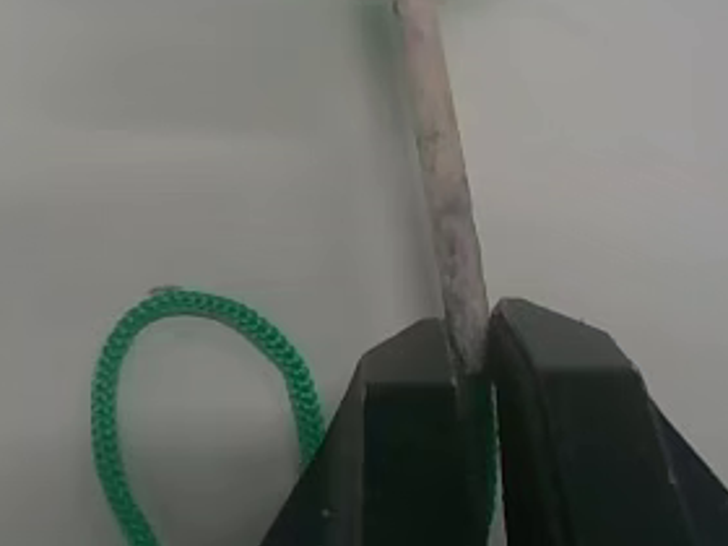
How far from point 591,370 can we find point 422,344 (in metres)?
0.015

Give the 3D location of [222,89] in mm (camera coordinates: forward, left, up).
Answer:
(127, 18, 23)

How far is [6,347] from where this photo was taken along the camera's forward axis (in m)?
0.114

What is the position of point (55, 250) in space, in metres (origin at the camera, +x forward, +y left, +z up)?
(0.119, 0.035, 0.003)

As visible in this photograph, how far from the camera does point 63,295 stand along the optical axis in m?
0.117

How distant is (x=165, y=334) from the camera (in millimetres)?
115

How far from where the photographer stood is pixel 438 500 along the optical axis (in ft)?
0.218

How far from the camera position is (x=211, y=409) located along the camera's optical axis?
0.113 metres

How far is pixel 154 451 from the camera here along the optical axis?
111 millimetres

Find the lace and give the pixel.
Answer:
(123, 492)

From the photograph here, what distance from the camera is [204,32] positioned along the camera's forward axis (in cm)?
13.0

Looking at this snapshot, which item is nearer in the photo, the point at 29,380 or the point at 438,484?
the point at 438,484

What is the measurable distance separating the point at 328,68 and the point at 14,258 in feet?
0.145

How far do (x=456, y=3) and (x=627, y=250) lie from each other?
0.040m

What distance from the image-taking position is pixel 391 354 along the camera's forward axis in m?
0.083
